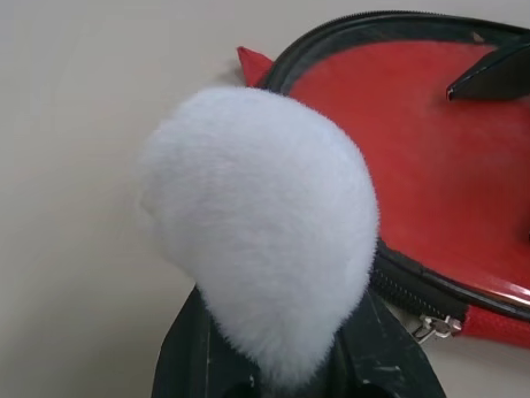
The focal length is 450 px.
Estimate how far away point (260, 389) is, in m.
0.063
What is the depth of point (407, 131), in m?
0.178
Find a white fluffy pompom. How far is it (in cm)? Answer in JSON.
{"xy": [259, 204], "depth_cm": 6.1}
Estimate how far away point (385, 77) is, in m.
0.197
